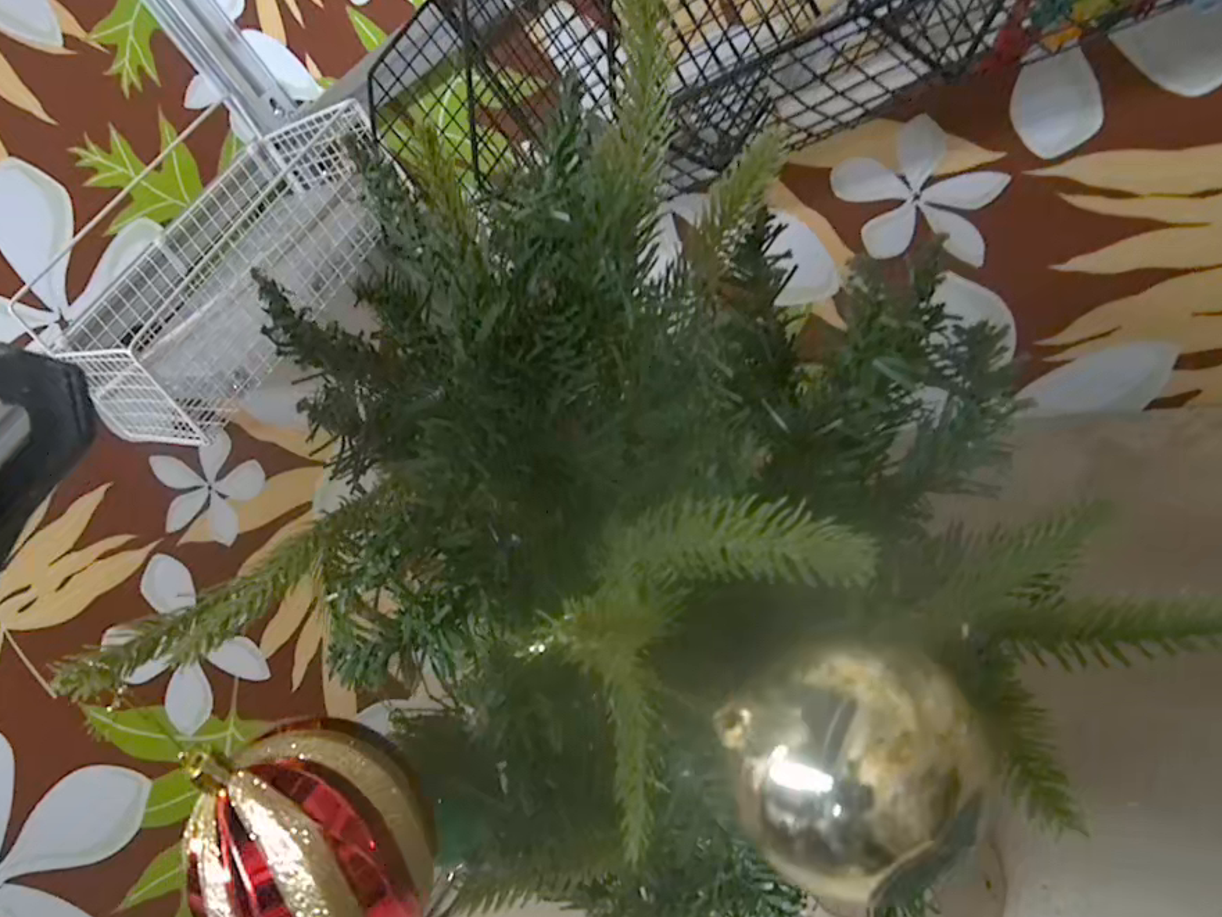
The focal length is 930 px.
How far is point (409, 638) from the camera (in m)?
0.279
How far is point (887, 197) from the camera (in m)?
0.563
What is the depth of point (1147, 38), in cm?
42.8
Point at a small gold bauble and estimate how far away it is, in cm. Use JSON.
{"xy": [855, 740], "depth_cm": 25.7}
